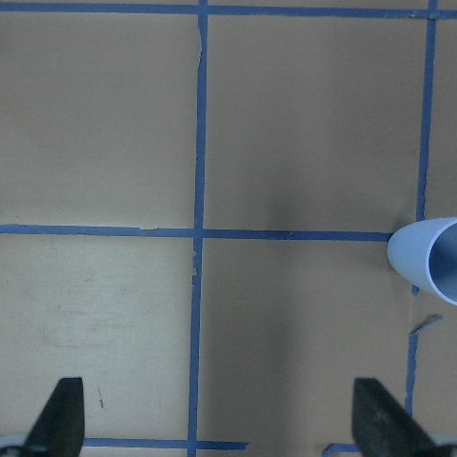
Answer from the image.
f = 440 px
<question>my fingertips and the cup at (449, 264): how far apart (mm)?</question>
<answer>About 407 millimeters.</answer>
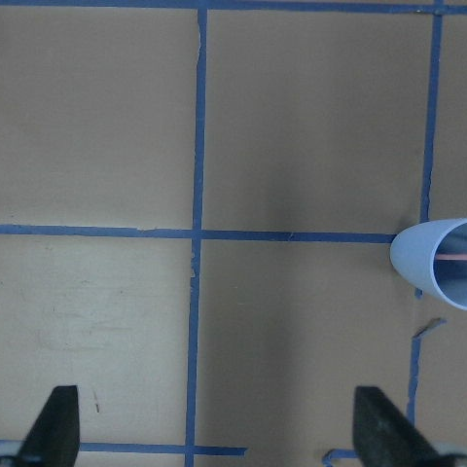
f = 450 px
<question>my fingertips and the cup at (457, 282): how far apart (mm)?</question>
<answer>About 385 millimeters.</answer>
